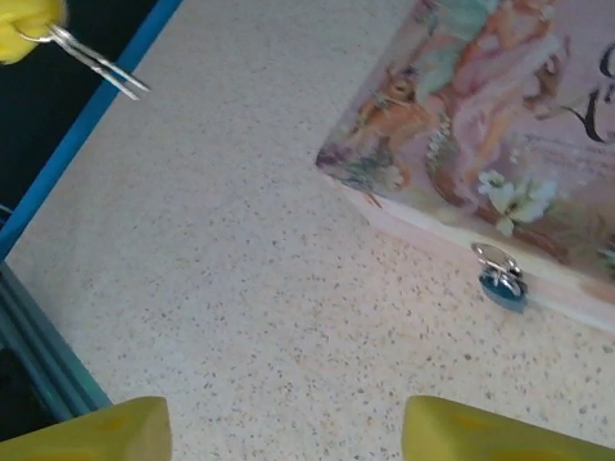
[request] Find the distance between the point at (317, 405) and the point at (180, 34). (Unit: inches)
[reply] That's roughly 20.3 in.
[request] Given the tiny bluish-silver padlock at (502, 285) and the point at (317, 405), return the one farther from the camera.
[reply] the point at (317, 405)
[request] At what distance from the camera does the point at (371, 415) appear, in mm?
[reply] The camera is 315 mm from the point at (371, 415).
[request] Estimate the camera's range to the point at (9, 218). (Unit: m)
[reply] The point at (9, 218) sits about 0.694 m away.
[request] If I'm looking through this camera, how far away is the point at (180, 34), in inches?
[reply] 25.5 in from the camera.
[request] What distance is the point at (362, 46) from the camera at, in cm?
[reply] I'd estimate 46.1 cm.
